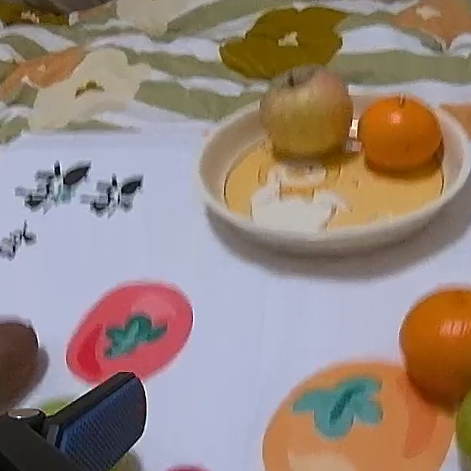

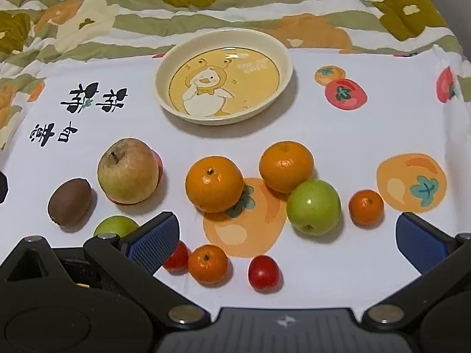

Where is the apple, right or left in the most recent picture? Left.
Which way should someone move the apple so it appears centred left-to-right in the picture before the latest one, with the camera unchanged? Left.
